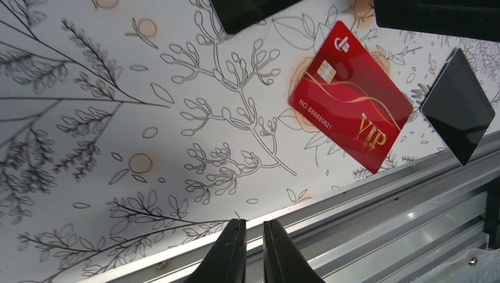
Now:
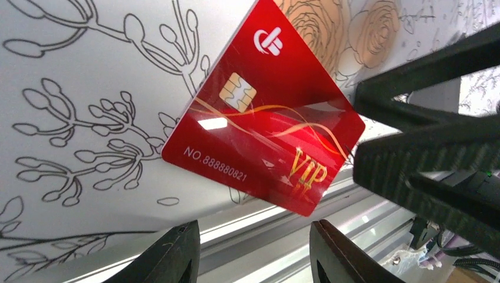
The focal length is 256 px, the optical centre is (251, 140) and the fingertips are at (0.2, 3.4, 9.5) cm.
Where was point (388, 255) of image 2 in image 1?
[458, 254]
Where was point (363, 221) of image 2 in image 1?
[413, 218]
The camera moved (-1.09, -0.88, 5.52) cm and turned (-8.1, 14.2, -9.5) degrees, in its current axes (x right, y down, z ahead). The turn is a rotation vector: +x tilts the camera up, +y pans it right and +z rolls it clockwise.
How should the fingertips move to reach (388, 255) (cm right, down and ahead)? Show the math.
Match in image 1: (458, 254)
Lens distortion: small
Corrected for the turn = (458, 254) rotated by (8.1, -14.2, 9.5) degrees = (348, 223)
Shift in x = 348 − 388 = -40 px
Pixels from centre = 348 − 251 = 97 px
Depth = (focal length × move right − pixels from centre × move ahead) / shift = (256 × (-1.09) − 97 × 5.52) / (-40) = (-279.04 − 535.44) / (-40) = -814.48 / (-40) = 20.4 cm
Right of the camera ≈ 11.1 cm
Down from the camera ≈ 9.3 cm
From the fingertips = (right, down, depth) − fingertips = (11.1, 9.3, 20.4) − (0.2, 3.4, 9.5) = (10.9, 5.9, 10.9) cm
Between the fingers? no
